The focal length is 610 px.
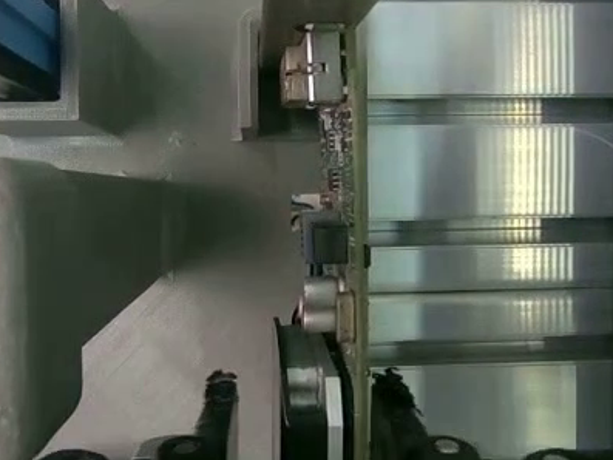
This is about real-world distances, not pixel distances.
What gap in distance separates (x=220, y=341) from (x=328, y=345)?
7.0 centimetres

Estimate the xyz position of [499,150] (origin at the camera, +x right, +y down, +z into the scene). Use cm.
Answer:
(6.3, -2.6, 20.2)

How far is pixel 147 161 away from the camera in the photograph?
0.617 feet

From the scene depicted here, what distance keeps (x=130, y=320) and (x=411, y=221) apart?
9.6 centimetres

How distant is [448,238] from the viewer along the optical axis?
0.665 ft

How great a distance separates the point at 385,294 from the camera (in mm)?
203

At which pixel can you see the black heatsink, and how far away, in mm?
[312,453], 115 mm

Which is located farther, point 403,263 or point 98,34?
point 403,263

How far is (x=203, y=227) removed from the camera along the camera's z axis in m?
0.191

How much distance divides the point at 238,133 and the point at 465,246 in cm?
8.3

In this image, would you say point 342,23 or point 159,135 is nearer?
point 342,23

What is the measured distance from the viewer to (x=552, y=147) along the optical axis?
0.202m

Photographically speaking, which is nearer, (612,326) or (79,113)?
(79,113)

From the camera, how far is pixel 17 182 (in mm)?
53

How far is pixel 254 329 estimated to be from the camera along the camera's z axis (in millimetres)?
195

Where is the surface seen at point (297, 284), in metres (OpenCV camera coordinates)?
(-0.003, 0.017, 0.195)

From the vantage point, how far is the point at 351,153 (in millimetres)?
116
